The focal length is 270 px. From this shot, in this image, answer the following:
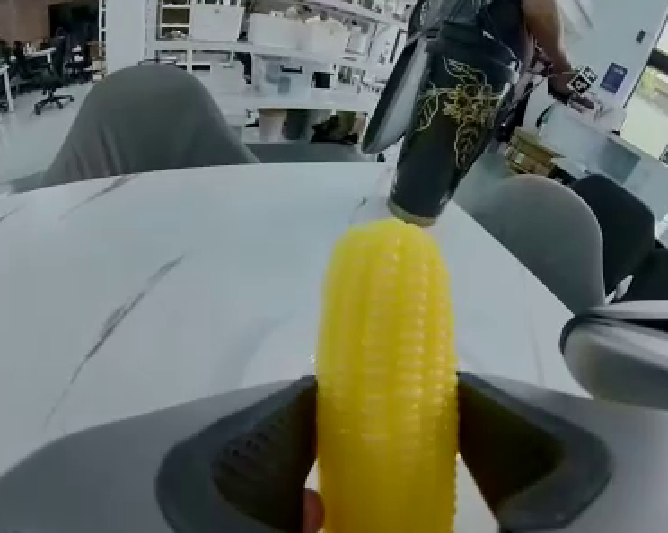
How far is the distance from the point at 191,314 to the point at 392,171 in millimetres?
314

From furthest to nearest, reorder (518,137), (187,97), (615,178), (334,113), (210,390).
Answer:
(518,137)
(334,113)
(615,178)
(187,97)
(210,390)

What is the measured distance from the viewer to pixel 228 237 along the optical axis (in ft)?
0.744

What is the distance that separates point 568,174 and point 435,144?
113.1 centimetres

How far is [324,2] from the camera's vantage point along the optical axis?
1.391m

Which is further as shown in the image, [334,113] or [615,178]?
[334,113]

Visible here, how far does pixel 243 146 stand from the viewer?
53.3 cm

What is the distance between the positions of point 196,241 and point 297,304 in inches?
4.02

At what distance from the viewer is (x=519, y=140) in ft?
8.994

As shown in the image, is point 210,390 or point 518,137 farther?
point 518,137

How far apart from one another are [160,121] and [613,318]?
0.712m

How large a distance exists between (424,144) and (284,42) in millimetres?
2047

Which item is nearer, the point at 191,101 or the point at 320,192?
the point at 320,192

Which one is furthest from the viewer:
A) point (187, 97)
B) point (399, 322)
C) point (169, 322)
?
point (187, 97)

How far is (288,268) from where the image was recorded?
0.216 metres

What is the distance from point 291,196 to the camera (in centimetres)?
28.2

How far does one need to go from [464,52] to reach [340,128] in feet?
8.140

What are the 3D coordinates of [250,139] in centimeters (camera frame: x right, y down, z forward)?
(-76.5, -110.8, 223.8)

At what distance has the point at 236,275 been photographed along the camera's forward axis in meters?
0.203

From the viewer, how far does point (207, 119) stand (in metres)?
0.510

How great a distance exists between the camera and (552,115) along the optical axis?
0.968 meters

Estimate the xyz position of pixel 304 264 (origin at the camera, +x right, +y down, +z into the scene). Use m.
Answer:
(-0.024, -0.001, 0.221)

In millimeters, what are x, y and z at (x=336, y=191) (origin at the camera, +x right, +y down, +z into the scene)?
(2, -87, 305)
